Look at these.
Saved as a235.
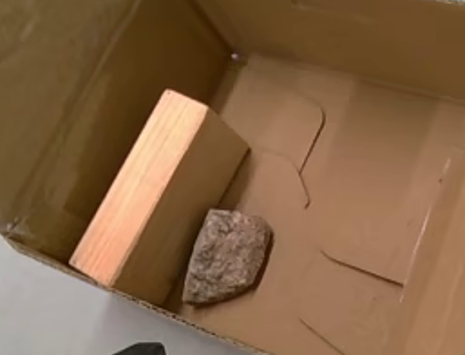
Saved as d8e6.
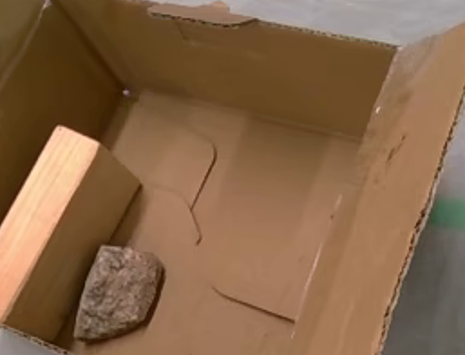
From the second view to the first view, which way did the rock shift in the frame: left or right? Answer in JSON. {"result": "right"}
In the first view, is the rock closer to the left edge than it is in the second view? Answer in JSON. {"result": "no"}
